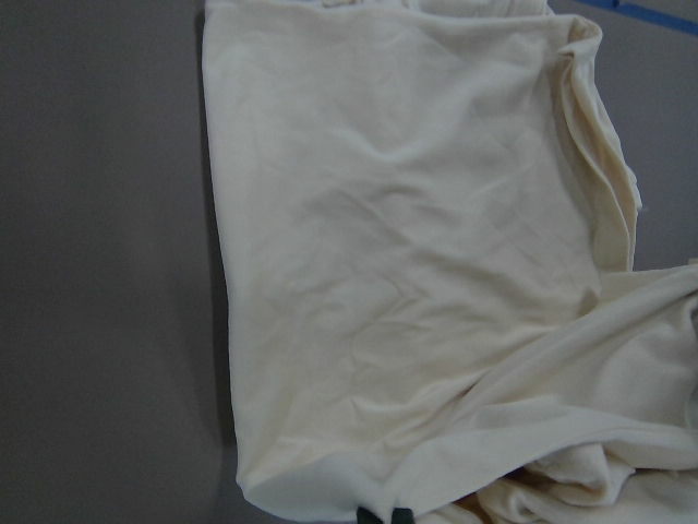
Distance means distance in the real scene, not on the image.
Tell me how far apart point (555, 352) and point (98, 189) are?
0.255 meters

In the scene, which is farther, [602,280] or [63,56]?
[602,280]

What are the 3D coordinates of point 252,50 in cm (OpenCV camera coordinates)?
(-5.3, -11.7, 27.7)

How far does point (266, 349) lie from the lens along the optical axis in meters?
0.277

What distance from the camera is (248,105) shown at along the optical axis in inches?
10.95

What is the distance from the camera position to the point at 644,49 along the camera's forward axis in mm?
379

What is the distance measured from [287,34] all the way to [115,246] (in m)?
0.148

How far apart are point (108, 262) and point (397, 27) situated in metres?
0.211

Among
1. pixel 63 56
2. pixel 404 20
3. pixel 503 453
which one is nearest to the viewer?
pixel 503 453

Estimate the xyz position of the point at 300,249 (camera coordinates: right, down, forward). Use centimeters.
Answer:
(-2.8, -0.9, 28.7)

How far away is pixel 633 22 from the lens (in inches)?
14.74

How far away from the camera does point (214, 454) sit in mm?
283

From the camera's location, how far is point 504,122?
0.333 metres

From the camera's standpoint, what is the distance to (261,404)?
27.1cm

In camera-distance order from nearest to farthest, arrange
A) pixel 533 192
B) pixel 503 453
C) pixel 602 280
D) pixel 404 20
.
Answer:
1. pixel 503 453
2. pixel 404 20
3. pixel 533 192
4. pixel 602 280

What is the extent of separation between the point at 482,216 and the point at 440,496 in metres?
0.190

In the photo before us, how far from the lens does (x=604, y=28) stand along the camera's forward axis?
0.366 meters

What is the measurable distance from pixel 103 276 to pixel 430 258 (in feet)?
0.605

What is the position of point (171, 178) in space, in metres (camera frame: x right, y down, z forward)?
(-0.095, -0.046, 0.271)

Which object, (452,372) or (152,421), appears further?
(452,372)

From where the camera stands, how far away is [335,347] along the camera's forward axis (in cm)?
29.4

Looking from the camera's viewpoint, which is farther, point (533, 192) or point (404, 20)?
point (533, 192)

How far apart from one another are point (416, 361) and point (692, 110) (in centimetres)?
30.3
